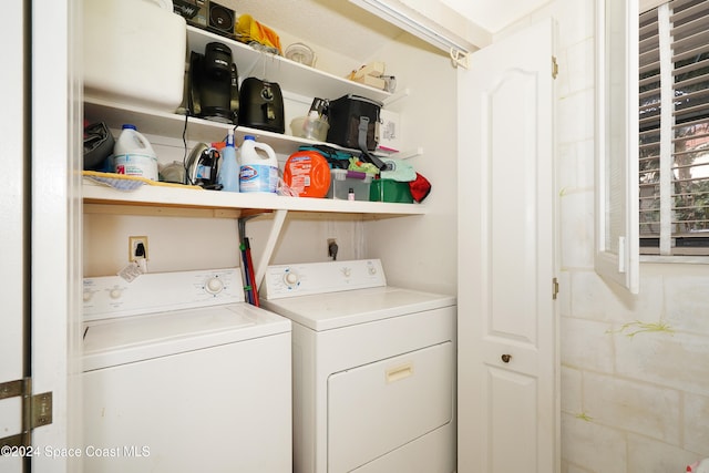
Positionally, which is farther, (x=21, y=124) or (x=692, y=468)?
(x=692, y=468)

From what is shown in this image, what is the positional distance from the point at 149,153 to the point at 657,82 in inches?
83.8

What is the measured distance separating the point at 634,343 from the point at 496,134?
3.58 feet

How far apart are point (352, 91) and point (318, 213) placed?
85 centimetres

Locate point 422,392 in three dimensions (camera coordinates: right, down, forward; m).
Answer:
(0.35, 0.81, 1.65)

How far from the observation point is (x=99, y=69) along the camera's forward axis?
113cm

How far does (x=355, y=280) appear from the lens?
83.5 inches

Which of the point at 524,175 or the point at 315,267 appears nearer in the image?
the point at 524,175

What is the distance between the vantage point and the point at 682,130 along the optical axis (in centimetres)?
126

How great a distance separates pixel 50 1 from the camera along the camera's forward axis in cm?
63

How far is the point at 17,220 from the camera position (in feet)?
1.95

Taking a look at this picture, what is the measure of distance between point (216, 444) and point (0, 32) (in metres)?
1.24

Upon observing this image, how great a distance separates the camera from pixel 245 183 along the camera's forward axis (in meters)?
1.51

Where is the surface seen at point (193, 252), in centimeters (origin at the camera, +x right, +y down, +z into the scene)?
(-93, 9, 185)

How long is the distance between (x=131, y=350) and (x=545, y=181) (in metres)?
1.73

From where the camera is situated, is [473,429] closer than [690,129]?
No

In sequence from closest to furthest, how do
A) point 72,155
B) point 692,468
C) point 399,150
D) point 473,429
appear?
point 72,155
point 692,468
point 473,429
point 399,150

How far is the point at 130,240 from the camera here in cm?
166

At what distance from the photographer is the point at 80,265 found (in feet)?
2.90

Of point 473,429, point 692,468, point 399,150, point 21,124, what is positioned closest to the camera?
point 21,124

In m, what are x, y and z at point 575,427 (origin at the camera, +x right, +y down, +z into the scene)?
(1.04, 0.89, 1.50)

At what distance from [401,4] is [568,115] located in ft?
3.03

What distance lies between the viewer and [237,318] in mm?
1354
